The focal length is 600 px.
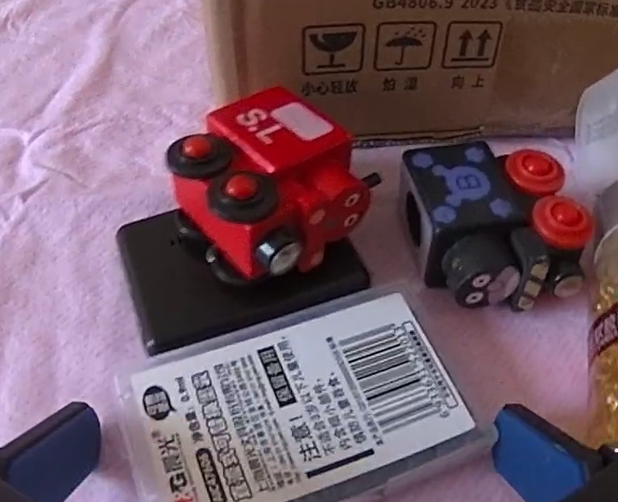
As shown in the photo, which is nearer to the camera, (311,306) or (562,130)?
(311,306)

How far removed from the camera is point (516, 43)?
0.631 feet

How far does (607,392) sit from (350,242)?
3.38 inches

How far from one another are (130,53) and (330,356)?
0.609 ft

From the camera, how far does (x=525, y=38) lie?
191 mm

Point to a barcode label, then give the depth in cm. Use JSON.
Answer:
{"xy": [296, 420], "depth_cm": 14.3}

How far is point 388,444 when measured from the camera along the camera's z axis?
0.453 ft

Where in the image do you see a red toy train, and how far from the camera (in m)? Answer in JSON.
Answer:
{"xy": [264, 194], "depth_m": 0.151}

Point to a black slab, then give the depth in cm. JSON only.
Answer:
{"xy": [240, 283], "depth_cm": 16.8}

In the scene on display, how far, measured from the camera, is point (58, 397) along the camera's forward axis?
0.15m

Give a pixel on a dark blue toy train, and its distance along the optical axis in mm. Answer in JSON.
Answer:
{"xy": [490, 226], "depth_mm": 163}

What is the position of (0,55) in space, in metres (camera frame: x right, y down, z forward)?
(-0.158, -0.102, 0.269)

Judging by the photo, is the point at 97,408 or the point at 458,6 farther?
the point at 458,6

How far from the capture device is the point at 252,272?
0.16m

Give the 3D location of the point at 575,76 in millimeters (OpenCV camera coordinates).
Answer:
(101, -66, 205)

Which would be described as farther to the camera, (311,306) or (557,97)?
(557,97)

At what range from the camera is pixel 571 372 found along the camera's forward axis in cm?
16.1

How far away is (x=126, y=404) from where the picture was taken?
145mm

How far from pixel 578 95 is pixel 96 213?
184 mm

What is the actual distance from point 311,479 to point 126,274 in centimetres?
8.3

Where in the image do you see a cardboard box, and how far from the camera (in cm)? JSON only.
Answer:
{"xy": [466, 49], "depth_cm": 19.3}

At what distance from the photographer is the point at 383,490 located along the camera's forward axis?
0.441ft
